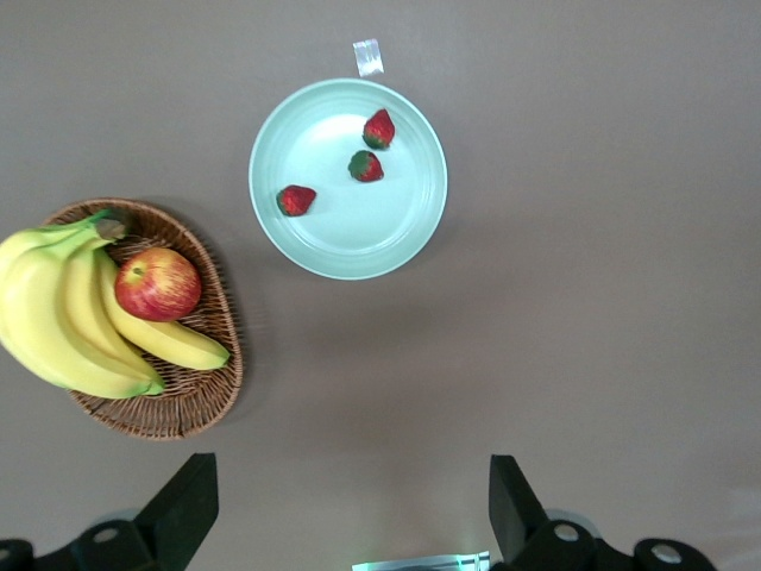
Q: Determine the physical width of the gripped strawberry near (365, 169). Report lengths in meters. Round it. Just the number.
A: 0.03
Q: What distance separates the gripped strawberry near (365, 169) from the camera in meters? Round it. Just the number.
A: 0.46
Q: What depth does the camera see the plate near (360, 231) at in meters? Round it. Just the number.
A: 0.50
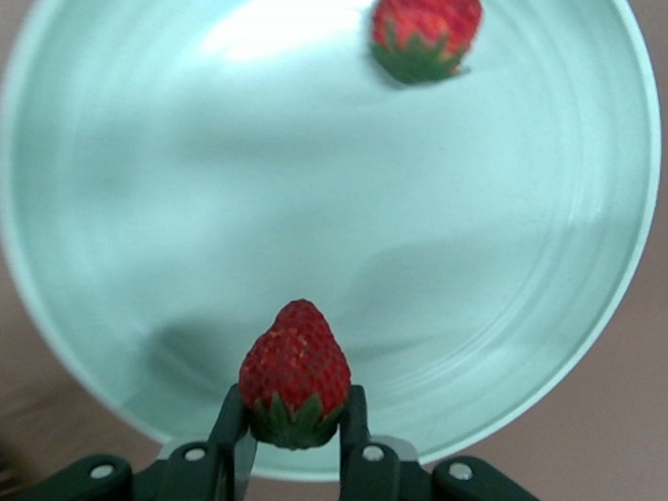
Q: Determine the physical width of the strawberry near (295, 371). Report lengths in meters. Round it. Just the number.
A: 0.03
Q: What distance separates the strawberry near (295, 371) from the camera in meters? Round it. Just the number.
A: 0.14
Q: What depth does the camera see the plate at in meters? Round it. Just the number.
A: 0.17
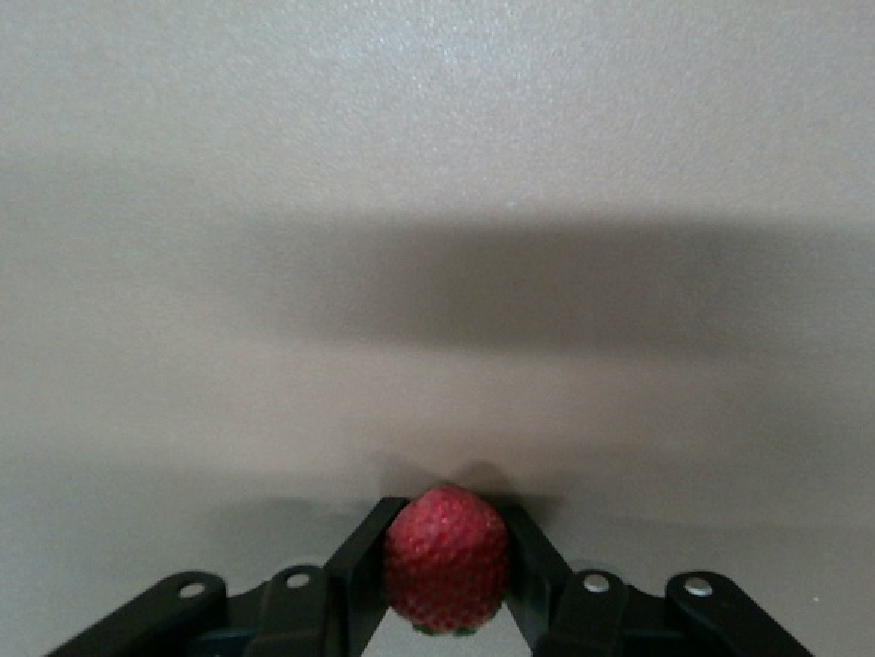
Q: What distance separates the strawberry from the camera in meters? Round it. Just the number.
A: 0.12
